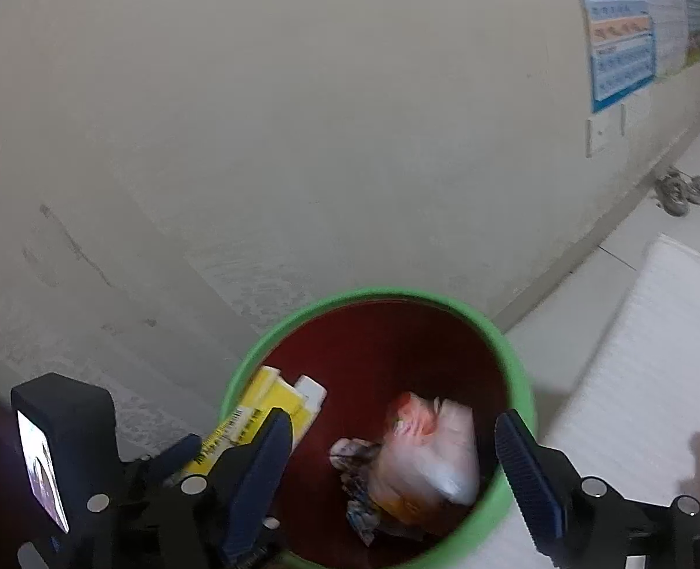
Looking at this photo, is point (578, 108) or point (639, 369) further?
point (578, 108)

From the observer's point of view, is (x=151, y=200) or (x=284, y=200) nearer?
(x=151, y=200)

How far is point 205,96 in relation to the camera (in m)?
0.273

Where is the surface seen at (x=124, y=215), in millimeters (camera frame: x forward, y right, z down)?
(289, -217, -72)

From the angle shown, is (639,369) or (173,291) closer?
(639,369)

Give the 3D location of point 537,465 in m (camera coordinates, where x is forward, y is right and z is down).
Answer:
(0.073, 0.048, 0.046)

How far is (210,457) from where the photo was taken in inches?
8.59

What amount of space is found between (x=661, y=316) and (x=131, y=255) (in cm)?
48.5

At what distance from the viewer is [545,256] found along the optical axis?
0.682 m

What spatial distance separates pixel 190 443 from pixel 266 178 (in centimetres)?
25.3

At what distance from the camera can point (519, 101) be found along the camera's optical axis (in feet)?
1.428

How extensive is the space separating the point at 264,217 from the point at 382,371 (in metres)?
0.208

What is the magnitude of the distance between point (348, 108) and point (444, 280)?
320mm

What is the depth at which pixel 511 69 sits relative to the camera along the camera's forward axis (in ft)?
1.308

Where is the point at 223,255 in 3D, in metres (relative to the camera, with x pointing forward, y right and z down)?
(0.365, -0.136, -0.033)

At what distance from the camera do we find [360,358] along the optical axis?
361 mm

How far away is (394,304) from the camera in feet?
1.013

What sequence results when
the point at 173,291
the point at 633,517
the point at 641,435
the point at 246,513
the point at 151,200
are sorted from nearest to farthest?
the point at 633,517, the point at 246,513, the point at 641,435, the point at 151,200, the point at 173,291

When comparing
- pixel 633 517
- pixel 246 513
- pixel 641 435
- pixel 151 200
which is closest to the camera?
pixel 633 517

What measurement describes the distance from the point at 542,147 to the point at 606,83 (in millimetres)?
257

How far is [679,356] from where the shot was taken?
17.9cm

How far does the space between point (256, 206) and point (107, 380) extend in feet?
0.911

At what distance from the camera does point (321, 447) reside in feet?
1.255
